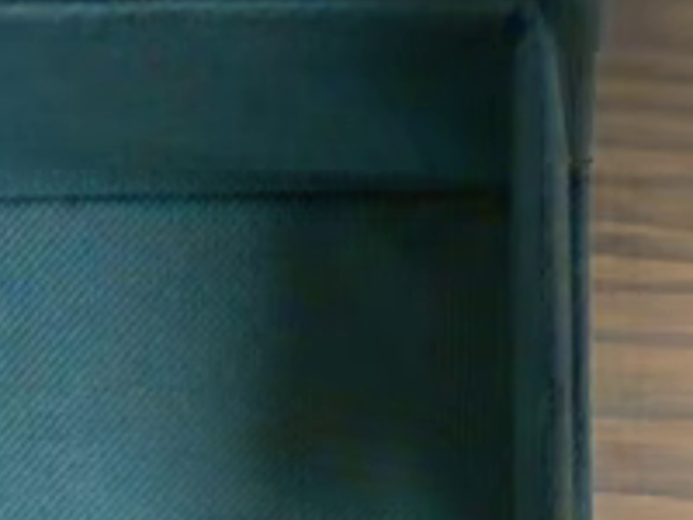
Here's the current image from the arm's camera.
The distance of the surface at (299, 209) from the surface at (663, 431) is about 7 cm.
The distance of the surface at (355, 355) from the surface at (466, 279) is about 2 cm.
The distance of the surface at (348, 164) from the surface at (656, 511) is about 8 cm.
The surface at (355, 355) lies at roughly 15 cm from the camera.
In this image, the depth of the surface at (663, 431) is roughly 18 cm.
The z-distance from the camera to the surface at (466, 279) is 16 cm.
